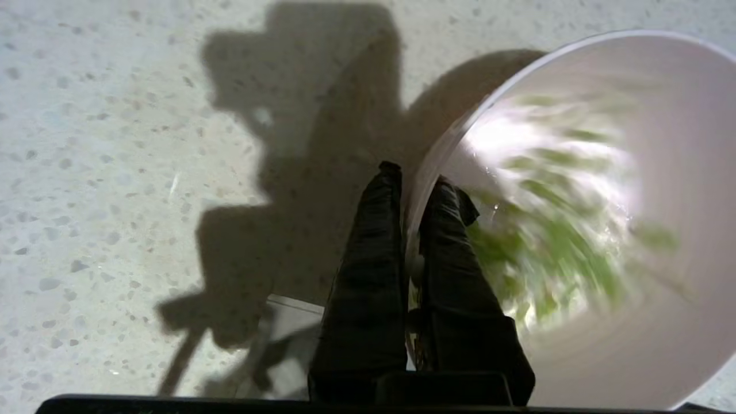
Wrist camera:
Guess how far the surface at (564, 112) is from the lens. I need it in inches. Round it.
6 in
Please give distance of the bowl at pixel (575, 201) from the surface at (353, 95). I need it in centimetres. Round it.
11 cm
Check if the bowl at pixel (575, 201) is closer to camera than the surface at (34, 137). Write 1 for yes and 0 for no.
0
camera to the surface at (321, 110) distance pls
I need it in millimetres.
146 mm
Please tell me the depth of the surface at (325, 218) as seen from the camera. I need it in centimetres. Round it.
15 cm
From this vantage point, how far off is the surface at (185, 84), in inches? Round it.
5 in
